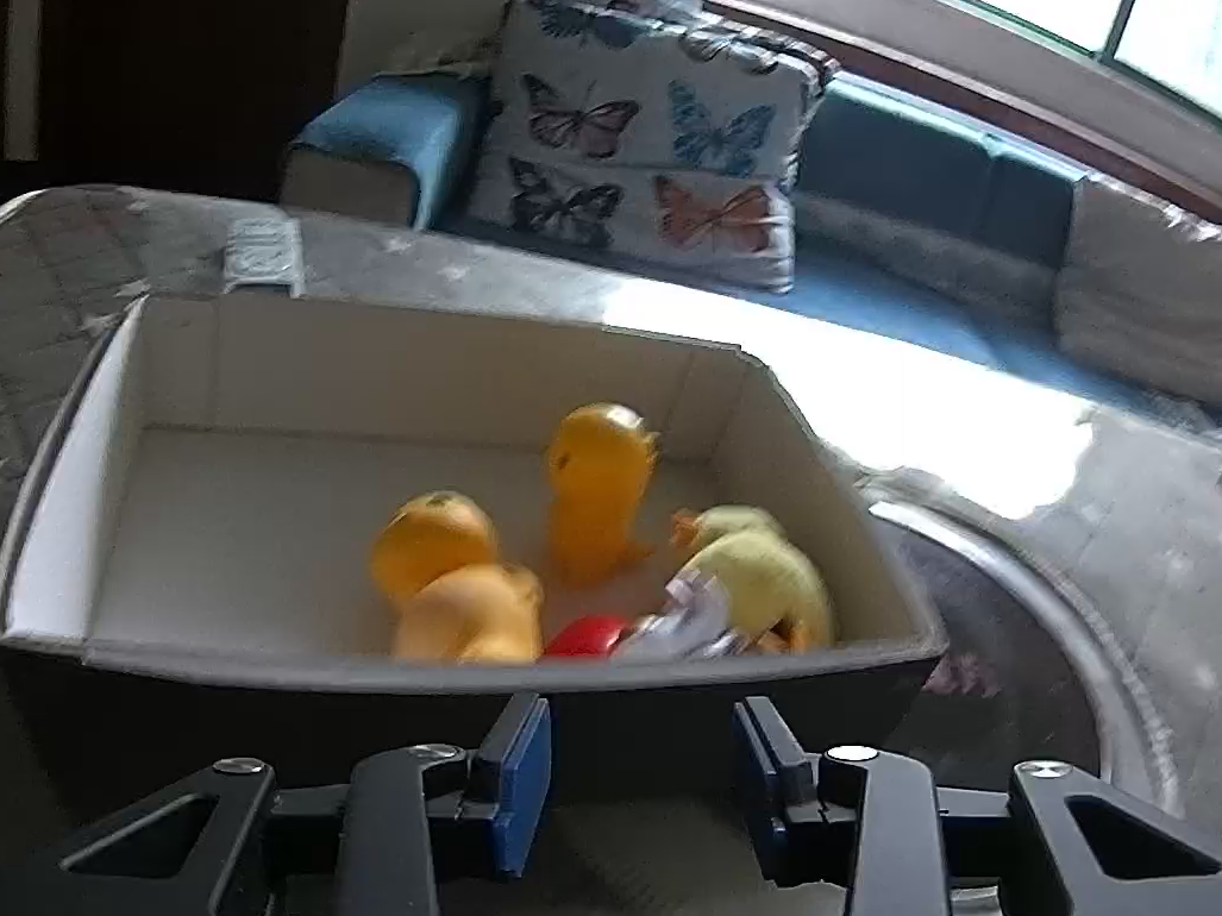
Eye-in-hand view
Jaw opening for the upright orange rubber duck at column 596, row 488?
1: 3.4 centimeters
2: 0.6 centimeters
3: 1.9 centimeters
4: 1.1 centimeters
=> 1
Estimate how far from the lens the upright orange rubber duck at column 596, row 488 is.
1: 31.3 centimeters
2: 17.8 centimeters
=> 1
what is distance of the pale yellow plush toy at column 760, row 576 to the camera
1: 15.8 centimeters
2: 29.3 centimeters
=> 2
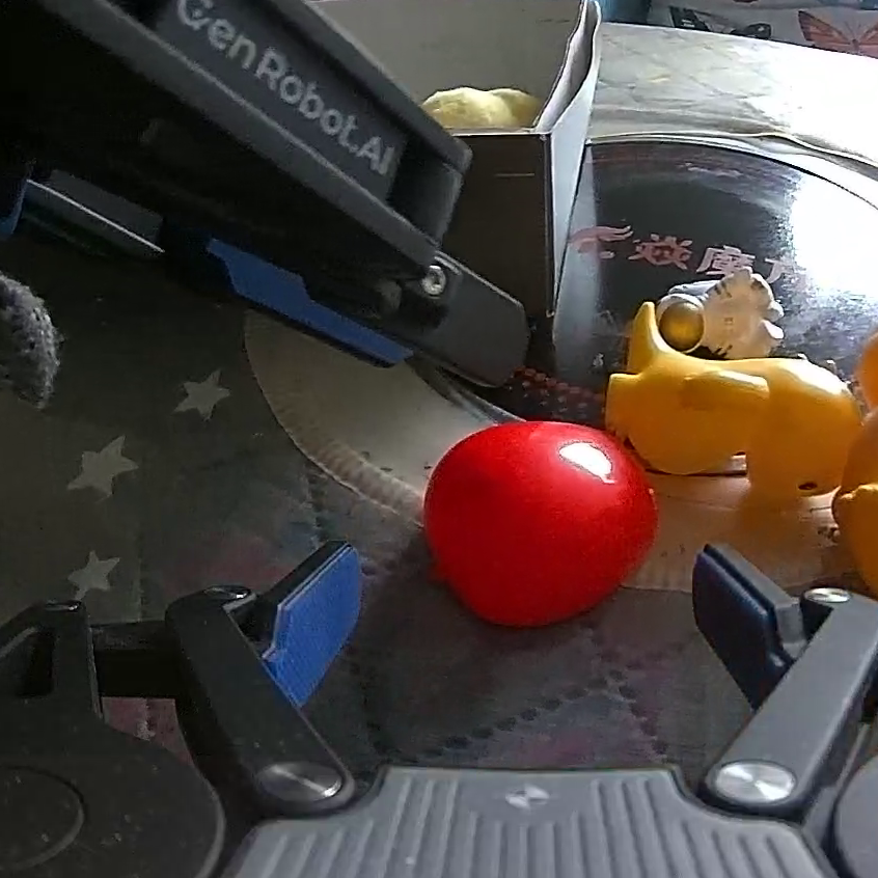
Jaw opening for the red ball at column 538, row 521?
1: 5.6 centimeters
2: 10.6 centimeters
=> 1
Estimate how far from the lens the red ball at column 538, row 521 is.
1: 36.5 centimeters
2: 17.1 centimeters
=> 2
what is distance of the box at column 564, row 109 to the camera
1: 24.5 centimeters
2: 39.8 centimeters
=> 1
